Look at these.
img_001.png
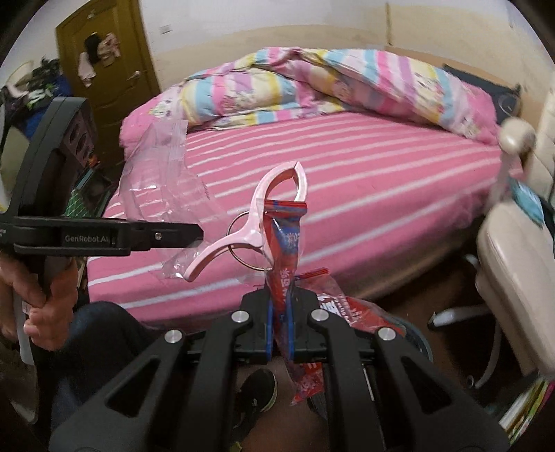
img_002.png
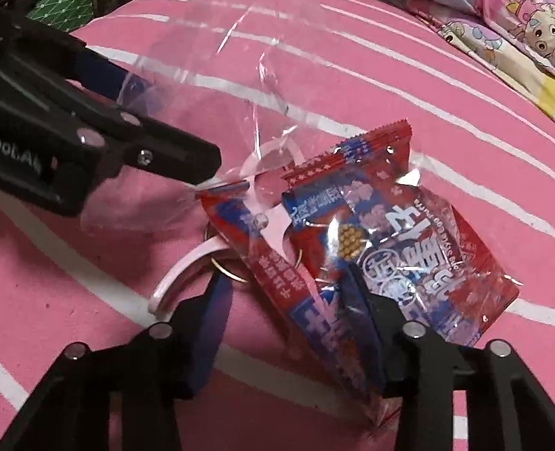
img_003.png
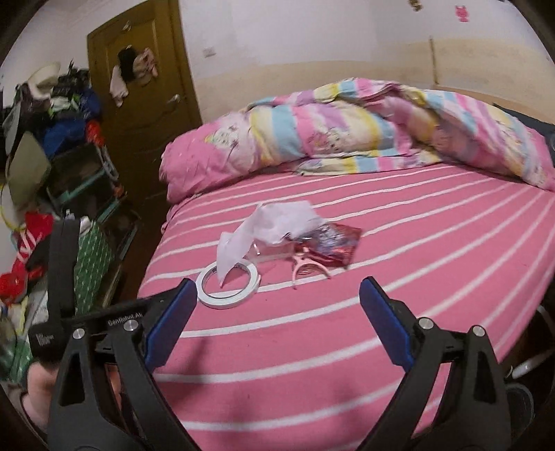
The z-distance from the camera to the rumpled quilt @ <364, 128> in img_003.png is 0.59m.
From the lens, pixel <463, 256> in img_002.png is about 0.11m away.
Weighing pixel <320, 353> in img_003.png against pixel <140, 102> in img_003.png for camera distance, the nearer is pixel <320, 353> in img_003.png.
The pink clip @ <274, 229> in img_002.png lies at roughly 0.11m from the camera.
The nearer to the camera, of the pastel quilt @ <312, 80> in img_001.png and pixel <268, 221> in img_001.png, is pixel <268, 221> in img_001.png.
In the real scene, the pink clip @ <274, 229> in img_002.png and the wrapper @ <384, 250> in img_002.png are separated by 0.04m, point to point.
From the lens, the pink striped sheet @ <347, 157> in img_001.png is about 0.50m away.
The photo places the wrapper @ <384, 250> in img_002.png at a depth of 0.11m.
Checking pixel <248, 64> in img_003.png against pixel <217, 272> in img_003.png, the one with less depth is pixel <217, 272> in img_003.png.
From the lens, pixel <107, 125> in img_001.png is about 1.34m away.
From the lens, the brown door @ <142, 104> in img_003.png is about 1.24m away.
